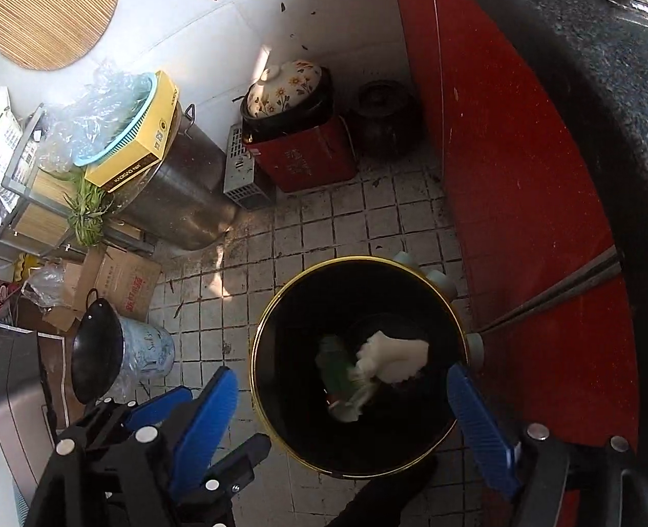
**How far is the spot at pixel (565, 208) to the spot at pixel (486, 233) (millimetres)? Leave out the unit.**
259

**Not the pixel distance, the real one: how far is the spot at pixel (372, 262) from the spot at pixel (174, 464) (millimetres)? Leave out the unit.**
299

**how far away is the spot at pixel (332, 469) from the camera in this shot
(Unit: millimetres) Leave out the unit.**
286

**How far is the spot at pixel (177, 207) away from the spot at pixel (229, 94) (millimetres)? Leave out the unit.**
405

